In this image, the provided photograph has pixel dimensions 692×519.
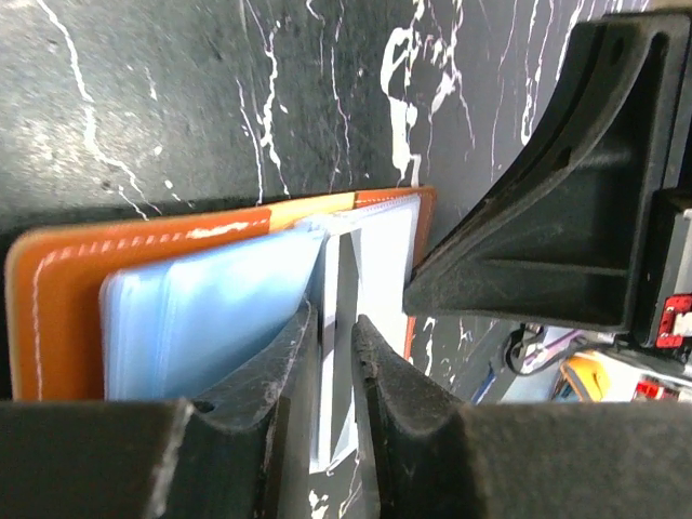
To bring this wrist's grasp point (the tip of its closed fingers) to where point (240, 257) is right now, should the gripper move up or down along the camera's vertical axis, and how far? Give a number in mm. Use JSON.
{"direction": "up", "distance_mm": 20}

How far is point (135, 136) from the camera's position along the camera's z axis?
9.1 centimetres

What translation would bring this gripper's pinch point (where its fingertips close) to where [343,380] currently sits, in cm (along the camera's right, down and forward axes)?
(0.3, 2.4, 1.6)

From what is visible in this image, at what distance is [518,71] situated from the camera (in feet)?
0.78

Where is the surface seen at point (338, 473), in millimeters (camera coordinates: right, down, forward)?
(-3, 99, 214)

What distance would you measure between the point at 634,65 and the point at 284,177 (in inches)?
3.94

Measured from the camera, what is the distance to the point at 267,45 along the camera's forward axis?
110 millimetres

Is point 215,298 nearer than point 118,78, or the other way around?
point 118,78

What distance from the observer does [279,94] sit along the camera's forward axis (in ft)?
0.39

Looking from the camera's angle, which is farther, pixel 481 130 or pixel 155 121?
pixel 481 130

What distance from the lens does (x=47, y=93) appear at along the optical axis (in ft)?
0.25

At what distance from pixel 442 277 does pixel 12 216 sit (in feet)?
0.46

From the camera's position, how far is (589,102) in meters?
0.14

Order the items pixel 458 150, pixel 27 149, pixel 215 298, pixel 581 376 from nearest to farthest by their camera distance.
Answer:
1. pixel 27 149
2. pixel 215 298
3. pixel 458 150
4. pixel 581 376

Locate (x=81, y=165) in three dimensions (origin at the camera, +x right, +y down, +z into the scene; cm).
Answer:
(-4.8, -1.7, 8.5)

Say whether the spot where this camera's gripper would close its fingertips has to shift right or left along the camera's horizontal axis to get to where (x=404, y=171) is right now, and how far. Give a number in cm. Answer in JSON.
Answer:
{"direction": "right", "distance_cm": 2.7}

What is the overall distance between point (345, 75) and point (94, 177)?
0.08 metres

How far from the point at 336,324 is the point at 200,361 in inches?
2.05

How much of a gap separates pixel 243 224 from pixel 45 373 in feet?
0.17

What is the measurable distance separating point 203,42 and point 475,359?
302mm

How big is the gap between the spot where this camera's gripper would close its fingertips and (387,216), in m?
0.04

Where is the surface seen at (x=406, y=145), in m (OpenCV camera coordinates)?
(0.022, -0.042, 0.173)

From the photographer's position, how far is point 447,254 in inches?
6.93

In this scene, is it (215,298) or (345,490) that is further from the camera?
(345,490)

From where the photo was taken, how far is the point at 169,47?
0.299 feet

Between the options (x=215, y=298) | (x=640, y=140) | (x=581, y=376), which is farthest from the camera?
(x=581, y=376)

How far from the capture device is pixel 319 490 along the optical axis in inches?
8.00
